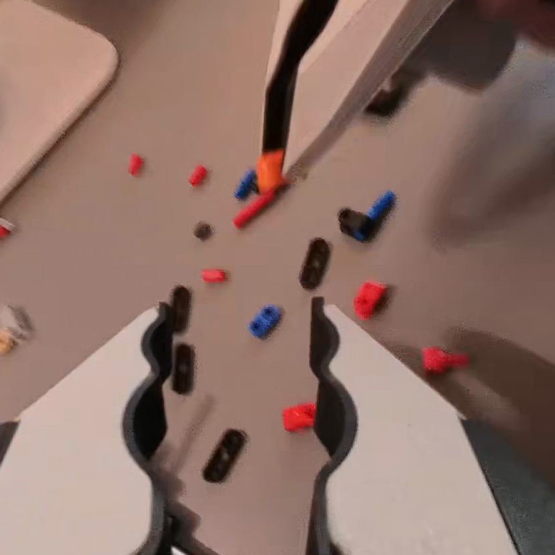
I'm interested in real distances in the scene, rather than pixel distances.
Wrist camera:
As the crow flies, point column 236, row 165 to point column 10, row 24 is 250 mm.
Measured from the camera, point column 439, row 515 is 72 mm away.
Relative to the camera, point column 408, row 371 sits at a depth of 105 mm.
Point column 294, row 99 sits 150 mm from the camera.
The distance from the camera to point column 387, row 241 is 233 mm.
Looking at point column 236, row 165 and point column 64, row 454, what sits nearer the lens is point column 64, row 454.
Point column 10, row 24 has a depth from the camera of 411 mm.
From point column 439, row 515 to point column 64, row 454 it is 57 mm.
